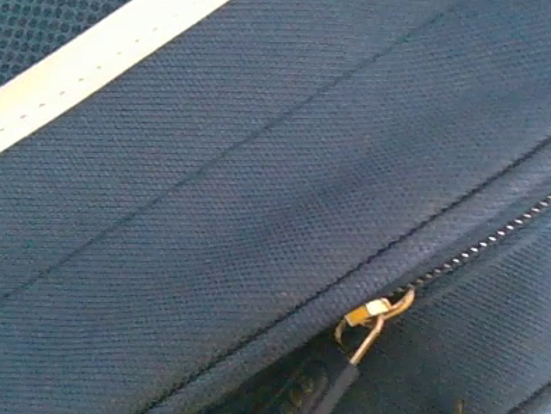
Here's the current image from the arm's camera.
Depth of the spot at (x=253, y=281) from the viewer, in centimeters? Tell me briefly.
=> Seen from the camera, the spot at (x=253, y=281) lies at a depth of 9.1 centimeters.
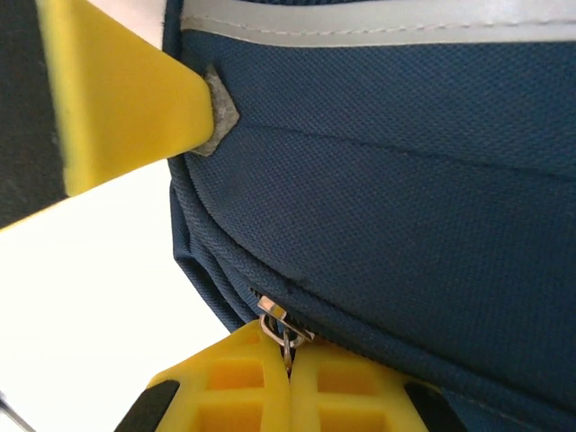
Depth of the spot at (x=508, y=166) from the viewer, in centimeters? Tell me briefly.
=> Seen from the camera, the spot at (x=508, y=166) lies at a depth of 6.8 centimeters.
